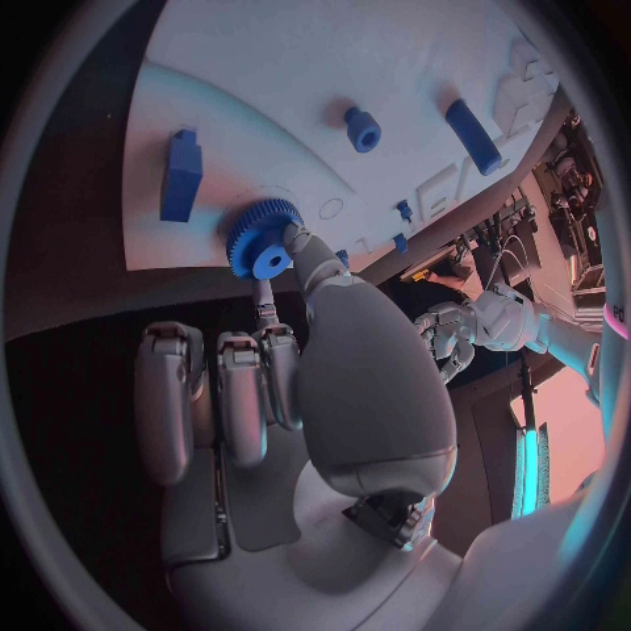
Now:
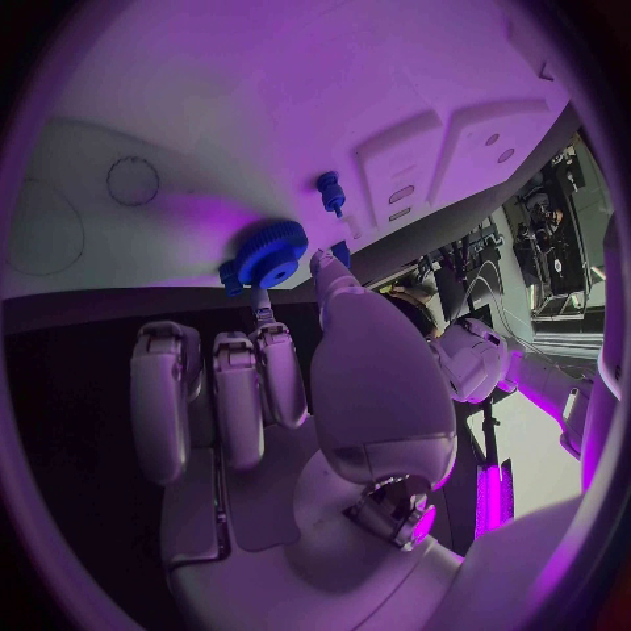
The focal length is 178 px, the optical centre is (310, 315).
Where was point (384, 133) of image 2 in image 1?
[430, 179]
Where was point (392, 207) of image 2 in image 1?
[433, 210]
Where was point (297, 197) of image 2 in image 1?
[387, 212]
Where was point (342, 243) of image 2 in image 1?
[400, 235]
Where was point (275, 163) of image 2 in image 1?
[384, 200]
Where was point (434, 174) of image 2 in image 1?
[457, 186]
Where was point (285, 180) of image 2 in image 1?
[385, 206]
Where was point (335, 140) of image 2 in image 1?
[409, 187]
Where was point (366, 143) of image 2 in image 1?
[421, 185]
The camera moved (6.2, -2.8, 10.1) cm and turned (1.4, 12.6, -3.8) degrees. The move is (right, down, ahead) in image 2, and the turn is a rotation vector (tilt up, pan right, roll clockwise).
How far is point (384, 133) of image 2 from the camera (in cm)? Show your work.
Match in image 1: (430, 179)
Lens distortion: too large to triangulate
Estimated depth: about 7.1 cm
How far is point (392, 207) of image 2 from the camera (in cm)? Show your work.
Match in image 1: (433, 210)
Lens distortion: too large to triangulate
Estimated depth: about 13.8 cm
